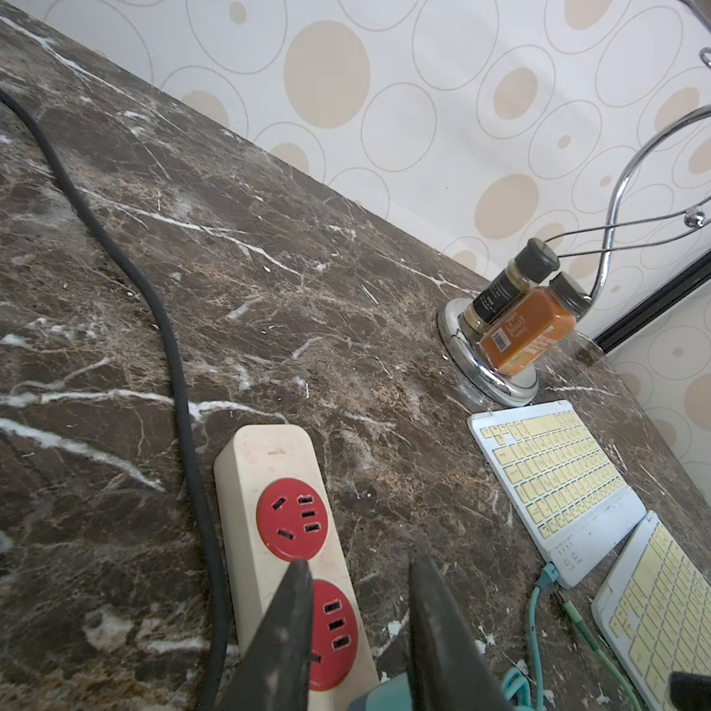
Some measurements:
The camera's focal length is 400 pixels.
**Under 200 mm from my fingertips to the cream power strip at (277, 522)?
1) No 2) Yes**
2

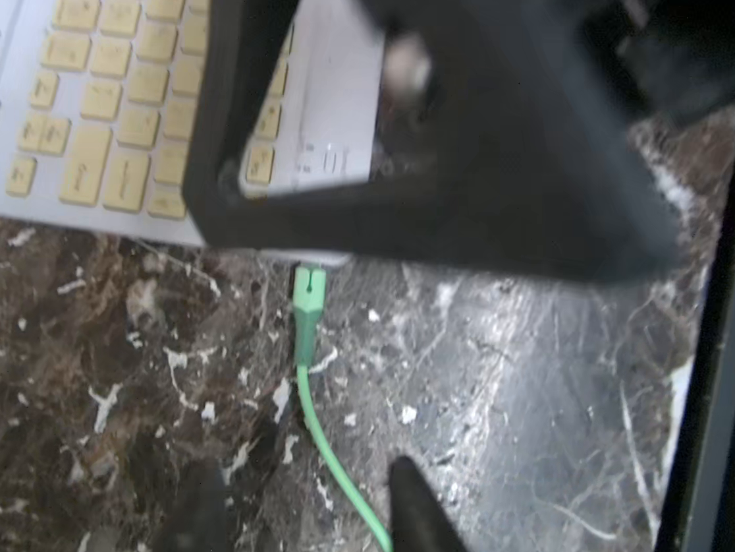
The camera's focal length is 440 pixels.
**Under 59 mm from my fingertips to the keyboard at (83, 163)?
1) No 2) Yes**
1

